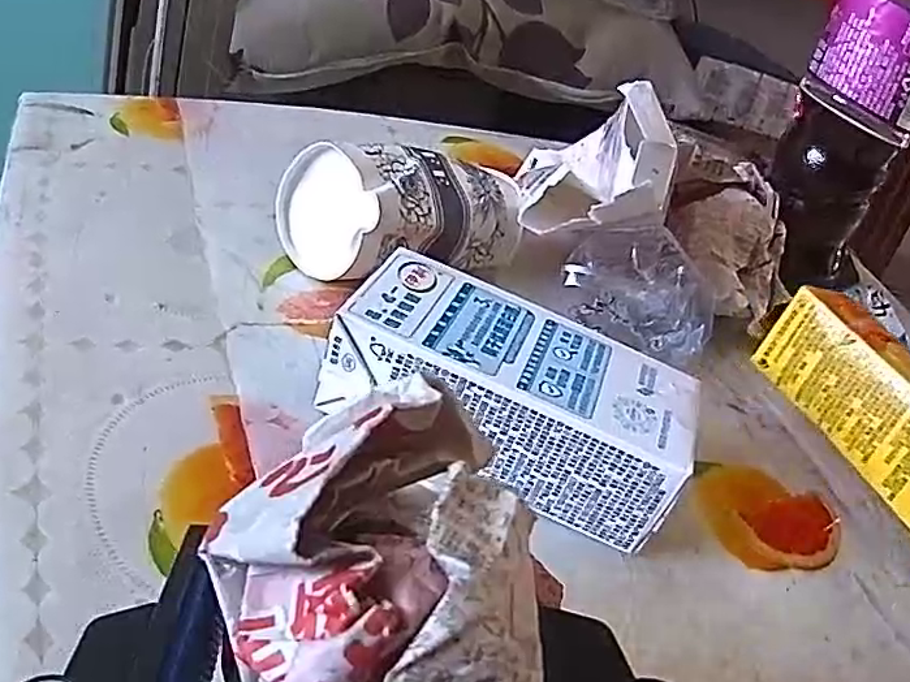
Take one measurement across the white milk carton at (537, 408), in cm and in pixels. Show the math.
Real size ≈ 10.9 cm
Edges: (336, 316), (687, 478)
Size in the image = √((687 − 336)² + (478 − 316)²) = 387 px
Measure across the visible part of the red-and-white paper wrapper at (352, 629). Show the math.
Real size ≈ 3.5 cm
Edges: (237, 667), (535, 571)
Size in the image = √((535 − 237)² + (667 − 571)²) = 313 px
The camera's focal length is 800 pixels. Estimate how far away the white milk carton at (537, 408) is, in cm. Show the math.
Depth = focal length × real size ÷ size in the image = 800 × 10.9 ÷ 387 = 22.5 cm
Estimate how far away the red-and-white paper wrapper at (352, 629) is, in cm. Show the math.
Depth = focal length × real size ÷ size in the image = 800 × 3.5 ÷ 313 = 8.9 cm
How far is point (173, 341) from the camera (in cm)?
25.8
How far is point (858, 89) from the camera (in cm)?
29.7
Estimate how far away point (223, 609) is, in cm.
9.0
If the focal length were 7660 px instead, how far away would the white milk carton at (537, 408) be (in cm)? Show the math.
Depth = focal length × real size ÷ size in the image = 7660 × 10.9 ÷ 387 = 215.7 cm
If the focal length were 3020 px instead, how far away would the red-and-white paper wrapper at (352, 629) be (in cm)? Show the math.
Depth = focal length × real size ÷ size in the image = 3020 × 3.5 ÷ 313 = 33.8 cm
